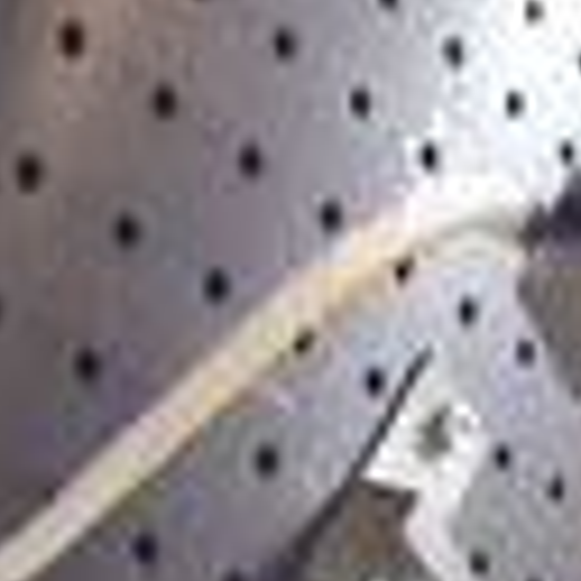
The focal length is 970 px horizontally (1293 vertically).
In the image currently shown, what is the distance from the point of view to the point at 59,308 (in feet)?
0.679

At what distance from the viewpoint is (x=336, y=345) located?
0.243 m

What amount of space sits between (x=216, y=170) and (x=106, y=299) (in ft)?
0.116

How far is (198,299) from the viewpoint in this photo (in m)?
0.224

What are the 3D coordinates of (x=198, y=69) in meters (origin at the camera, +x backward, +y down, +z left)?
(-0.224, -0.039, 0.022)

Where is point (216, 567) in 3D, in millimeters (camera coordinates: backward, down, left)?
(-226, 49, 18)

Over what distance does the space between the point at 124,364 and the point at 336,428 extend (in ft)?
0.191

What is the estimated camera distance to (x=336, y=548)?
23.8cm

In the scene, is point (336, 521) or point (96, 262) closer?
point (96, 262)

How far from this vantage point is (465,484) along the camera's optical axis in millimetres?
261

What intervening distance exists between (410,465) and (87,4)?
0.394 feet

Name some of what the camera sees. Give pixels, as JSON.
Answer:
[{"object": "cable", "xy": [198, 419]}]

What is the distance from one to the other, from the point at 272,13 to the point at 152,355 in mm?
69

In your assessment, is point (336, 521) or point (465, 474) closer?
point (336, 521)

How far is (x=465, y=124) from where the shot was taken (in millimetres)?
266

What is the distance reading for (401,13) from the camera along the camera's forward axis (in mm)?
254

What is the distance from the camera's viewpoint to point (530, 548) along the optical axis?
0.279 m
